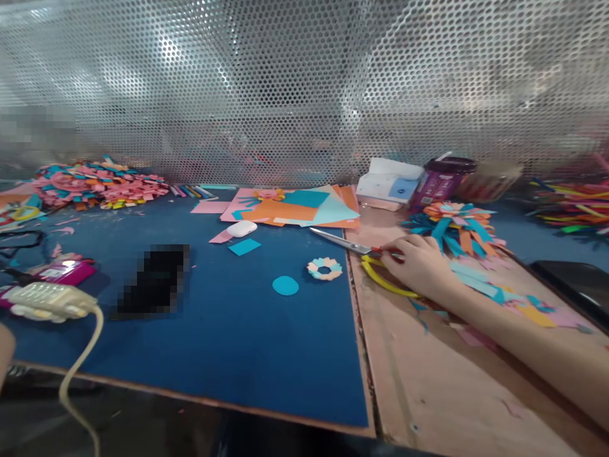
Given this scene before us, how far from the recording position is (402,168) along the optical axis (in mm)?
472

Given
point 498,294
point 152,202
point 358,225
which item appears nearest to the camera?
point 498,294

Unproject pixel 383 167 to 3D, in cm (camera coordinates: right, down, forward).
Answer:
(17.9, -18.5, 48.9)

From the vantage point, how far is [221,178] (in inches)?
27.96

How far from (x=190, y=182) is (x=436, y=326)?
2.509ft

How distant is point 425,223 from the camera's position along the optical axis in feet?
1.452

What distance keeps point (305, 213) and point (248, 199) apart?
0.561ft

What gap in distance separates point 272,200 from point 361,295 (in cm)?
36.7

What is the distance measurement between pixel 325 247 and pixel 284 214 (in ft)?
0.505

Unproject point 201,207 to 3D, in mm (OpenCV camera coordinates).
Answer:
(-271, -73, 496)

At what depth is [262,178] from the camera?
26.34 inches

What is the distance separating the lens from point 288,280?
11.69 inches

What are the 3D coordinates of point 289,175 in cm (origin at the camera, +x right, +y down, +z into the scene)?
(-5.2, -22.8, 64.6)

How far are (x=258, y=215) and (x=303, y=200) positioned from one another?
14.0 cm

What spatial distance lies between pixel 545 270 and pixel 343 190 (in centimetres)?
39.8

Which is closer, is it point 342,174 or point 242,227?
point 242,227

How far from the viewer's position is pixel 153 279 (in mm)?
282

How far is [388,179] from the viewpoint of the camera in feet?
1.573

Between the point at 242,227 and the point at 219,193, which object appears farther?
the point at 219,193

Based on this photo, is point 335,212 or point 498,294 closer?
point 498,294

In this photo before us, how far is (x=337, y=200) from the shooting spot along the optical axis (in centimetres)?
53.0

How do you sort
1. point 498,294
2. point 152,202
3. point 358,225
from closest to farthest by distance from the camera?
point 498,294
point 358,225
point 152,202

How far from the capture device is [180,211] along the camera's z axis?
1.573 feet
